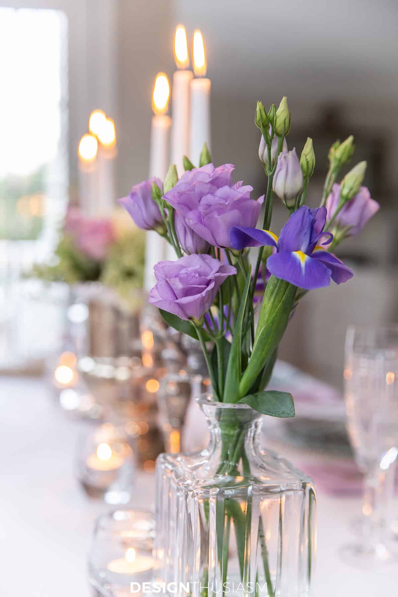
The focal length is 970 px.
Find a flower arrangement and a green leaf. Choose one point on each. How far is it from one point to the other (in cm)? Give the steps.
Flower arrangement: pixel (230, 243), depth: about 64.8 cm
Green leaf: pixel (237, 349), depth: about 69.2 cm
Difference in the image plane: about 7.3 cm
Depth difference = 69.2 - 64.8 = 4.4 cm
Straight-line distance = sqrt(difference in the image plane^2 + depth difference^2) = sqrt(7.3^2 + 4.4^2) = 8.5 cm
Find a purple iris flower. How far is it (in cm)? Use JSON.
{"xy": [297, 249], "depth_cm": 63.2}
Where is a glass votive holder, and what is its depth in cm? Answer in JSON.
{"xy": [106, 464], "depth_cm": 106.3}
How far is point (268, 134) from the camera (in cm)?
66.9
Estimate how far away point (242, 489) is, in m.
0.692
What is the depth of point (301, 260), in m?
0.621
